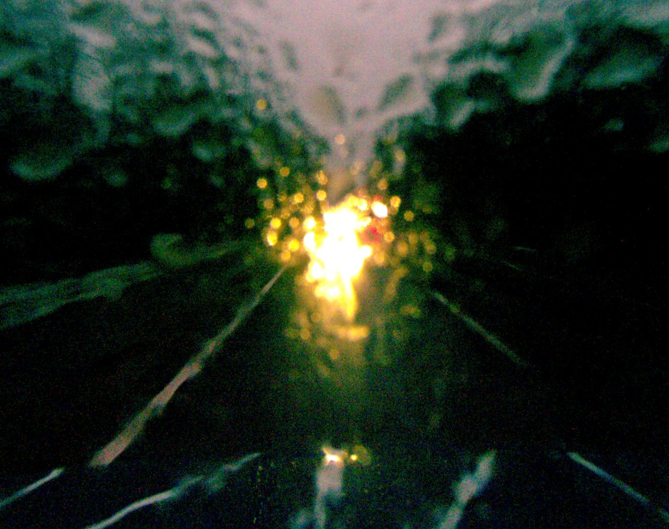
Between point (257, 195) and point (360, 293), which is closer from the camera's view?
point (360, 293)

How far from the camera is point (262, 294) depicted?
10.2 m

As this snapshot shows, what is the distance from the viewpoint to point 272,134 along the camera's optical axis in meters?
57.6

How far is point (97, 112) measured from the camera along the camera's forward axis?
3233cm

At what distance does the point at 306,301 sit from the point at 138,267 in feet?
34.2

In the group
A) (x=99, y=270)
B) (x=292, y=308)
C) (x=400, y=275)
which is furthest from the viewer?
(x=99, y=270)

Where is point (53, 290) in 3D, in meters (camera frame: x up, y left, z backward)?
(-0.64, 7.08, -11.85)

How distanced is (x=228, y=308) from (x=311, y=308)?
1.73 metres

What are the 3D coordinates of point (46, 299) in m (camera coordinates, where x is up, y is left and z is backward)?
(-0.79, 6.61, -10.80)

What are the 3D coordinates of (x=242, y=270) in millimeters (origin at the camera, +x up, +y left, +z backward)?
(-172, 3046, -15454)

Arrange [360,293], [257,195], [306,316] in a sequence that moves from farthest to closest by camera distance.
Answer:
[257,195]
[360,293]
[306,316]

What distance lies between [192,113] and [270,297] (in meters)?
24.6

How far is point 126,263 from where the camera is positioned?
1821 cm

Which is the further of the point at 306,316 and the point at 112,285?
the point at 112,285

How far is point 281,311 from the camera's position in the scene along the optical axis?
8.23 m

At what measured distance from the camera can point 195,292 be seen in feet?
37.2

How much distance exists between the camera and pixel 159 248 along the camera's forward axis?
21900 mm

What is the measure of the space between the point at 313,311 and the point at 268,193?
51.1m

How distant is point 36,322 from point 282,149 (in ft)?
167

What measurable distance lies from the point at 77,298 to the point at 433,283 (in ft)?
27.1

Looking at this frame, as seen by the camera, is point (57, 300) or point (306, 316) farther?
point (57, 300)

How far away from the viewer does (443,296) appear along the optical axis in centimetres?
924

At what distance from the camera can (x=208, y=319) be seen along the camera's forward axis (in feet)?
26.3
